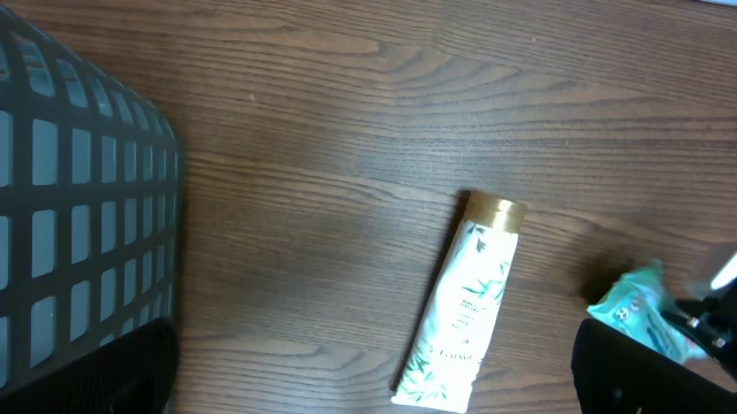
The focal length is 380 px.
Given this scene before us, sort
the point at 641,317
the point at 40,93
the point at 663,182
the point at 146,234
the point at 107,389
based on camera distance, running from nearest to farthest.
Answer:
the point at 107,389 < the point at 40,93 < the point at 146,234 < the point at 641,317 < the point at 663,182

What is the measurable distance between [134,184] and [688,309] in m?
0.366

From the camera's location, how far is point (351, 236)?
1.126ft

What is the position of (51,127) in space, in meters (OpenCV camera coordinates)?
(-0.130, -0.033, 0.150)

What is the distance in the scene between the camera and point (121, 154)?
0.690 feet

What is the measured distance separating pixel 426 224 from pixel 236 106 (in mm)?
200

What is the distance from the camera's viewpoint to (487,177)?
34.7 centimetres

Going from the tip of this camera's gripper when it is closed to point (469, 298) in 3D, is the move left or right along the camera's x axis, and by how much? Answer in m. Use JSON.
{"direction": "right", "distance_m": 0.085}

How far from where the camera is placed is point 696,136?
0.356 m

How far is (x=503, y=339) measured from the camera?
0.361m

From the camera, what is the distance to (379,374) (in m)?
0.356

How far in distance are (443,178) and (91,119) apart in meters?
0.261

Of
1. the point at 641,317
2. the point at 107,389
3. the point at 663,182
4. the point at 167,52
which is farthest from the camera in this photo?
the point at 663,182

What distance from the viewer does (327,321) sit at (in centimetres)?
34.8

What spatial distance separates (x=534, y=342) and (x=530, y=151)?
185 mm

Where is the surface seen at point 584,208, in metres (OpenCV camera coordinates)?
(0.204, 0.000, 0.355)

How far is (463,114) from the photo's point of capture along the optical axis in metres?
0.340

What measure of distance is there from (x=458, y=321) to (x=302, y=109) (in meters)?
0.230

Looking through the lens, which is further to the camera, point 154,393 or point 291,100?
point 291,100

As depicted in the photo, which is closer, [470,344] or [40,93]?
[40,93]

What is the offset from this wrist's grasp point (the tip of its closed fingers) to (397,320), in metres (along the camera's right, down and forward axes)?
(0.027, 0.072, 0.257)

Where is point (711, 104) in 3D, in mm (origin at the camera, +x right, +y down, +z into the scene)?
(326, -100, 355)

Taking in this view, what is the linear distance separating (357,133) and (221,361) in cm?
24.5

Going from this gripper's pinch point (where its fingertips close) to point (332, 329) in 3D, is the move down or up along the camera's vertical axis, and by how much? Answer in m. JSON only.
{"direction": "down", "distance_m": 0.080}

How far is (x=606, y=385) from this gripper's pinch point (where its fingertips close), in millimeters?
53

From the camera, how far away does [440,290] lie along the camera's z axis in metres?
0.329

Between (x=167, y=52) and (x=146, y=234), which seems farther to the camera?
(x=167, y=52)
